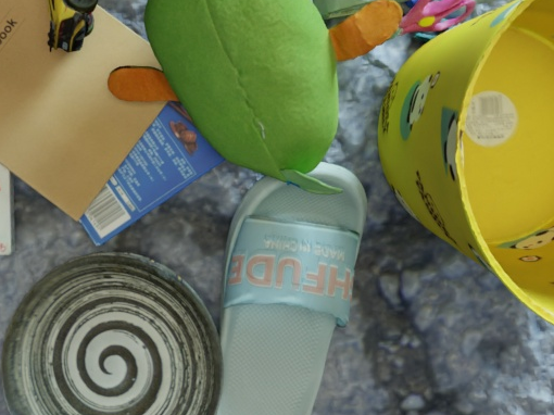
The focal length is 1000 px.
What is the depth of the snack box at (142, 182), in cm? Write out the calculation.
Opposite edges: (79, 221), (202, 136)
Actual size ≈ 12.0 cm
Apparent size = √((202 - 79)² + (221 - 136)²) = 150 px
Depth = focal length × actual size / apparent size = 1000 × 12.0 / 150 = 80.0 cm
